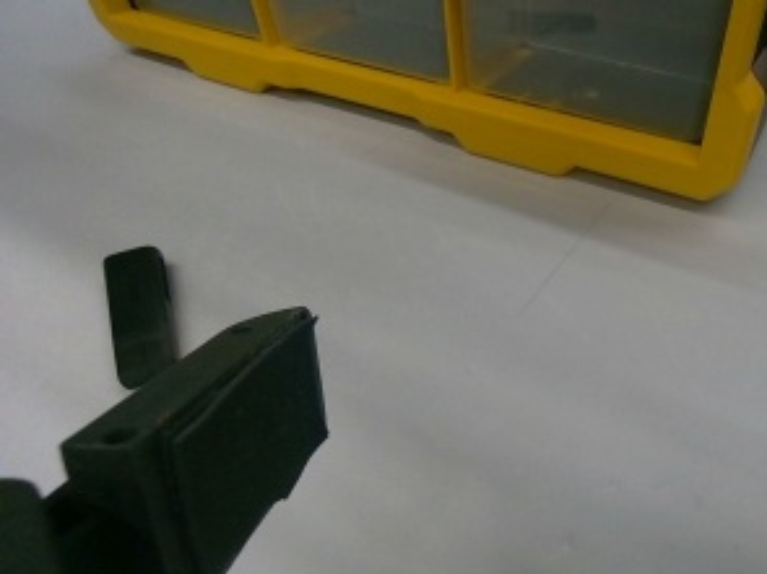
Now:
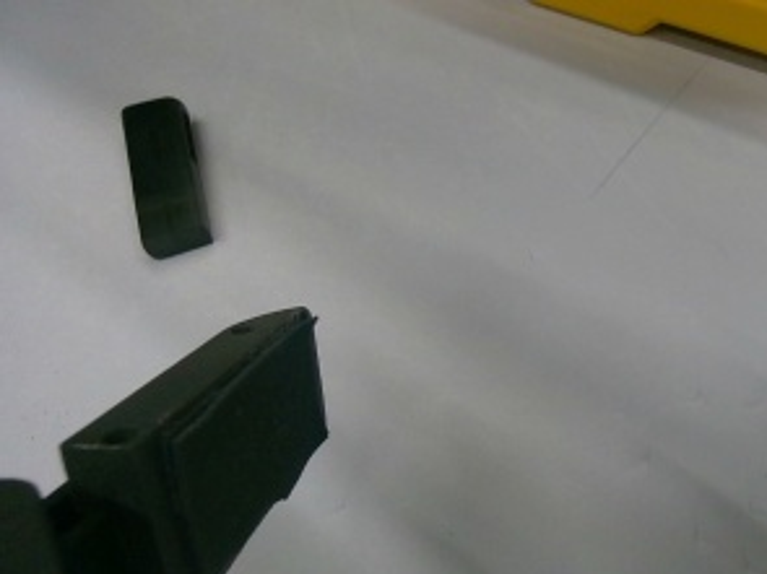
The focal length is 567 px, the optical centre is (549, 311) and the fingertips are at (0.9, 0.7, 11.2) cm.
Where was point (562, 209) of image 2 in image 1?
[494, 326]
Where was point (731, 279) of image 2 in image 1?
[643, 378]
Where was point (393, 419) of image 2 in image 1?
[346, 521]
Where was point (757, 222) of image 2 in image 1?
[663, 329]
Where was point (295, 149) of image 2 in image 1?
[259, 286]
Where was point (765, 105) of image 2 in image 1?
[665, 231]
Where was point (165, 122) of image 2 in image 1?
[144, 267]
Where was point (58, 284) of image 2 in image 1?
[33, 418]
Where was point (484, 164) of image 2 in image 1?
[426, 292]
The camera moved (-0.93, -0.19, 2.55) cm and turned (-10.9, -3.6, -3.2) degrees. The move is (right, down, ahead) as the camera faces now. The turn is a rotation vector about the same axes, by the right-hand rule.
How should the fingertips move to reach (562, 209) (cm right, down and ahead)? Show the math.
Same point in image 1: (494, 326)
Lens distortion: small
Corrected for the turn = (494, 326) rotated by (10.9, 3.6, 3.2) degrees = (532, 215)
Disparity in x = 532 - 562 = -30 px
Pixels from centre = 532 - 549 = -17 px
Depth = (focal length × move right - pixels from centre × move ahead) / disparity = (567 × (-0.93) - (-17) × 2.55) / (-30) = (-527.31 - (-43.35)) / (-30) = -483.96 / (-30) = 16.1 cm
Right of the camera = (x - centre x) × depth / focal length = (562 - 549) × 16.1 / 567 = 0.4 cm
Down from the camera = (y - centre y) × depth / focal length = (209 - 311) × 16.1 / 567 = -2.9 cm
Offset = (right, down, depth) - fingertips = (0.4, -2.9, 16.1) - (0.9, 0.7, 11.2) = (-0.5, -3.6, 4.9) cm
Between the fingers? no
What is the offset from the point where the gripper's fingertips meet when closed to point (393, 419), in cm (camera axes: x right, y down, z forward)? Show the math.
Same point in image 1: (346, 521)
Lens distortion: small
Corrected for the turn = (346, 521) rotated by (10.9, 3.6, 3.2) degrees = (386, 393)
Disparity in y = 393 - 419 = -26 px
Pixels from centre = 393 - 311 = 82 px
Depth = (focal length × move down - pixels from centre × move ahead) / disparity = (567 × (-0.19) - 82 × 2.55) / (-26) = (-107.73 - 209.1) / (-26) = -316.83 / (-26) = 12.2 cm
Right of the camera = (x - centre x) × depth / focal length = (393 - 549) × 12.2 / 567 = -3.4 cm
Down from the camera = (y - centre y) × depth / focal length = (419 - 311) × 12.2 / 567 = 2.3 cm
Offset = (right, down, depth) - fingertips = (-3.4, 2.3, 12.2) - (0.9, 0.7, 11.2) = (-4.3, 1.6, 1.0) cm
Between the fingers? no
